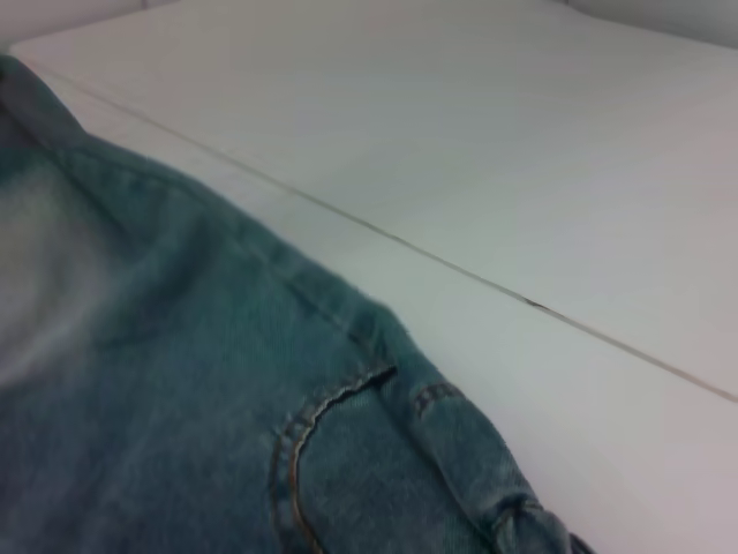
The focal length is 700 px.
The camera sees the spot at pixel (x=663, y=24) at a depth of 882 millimetres.
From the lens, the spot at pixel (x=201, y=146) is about 619 millimetres away.
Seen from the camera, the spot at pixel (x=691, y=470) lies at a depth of 335 millimetres.
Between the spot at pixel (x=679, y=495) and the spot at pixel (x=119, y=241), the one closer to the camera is the spot at pixel (x=679, y=495).
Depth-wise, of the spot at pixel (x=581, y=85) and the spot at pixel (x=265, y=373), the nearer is the spot at pixel (x=265, y=373).
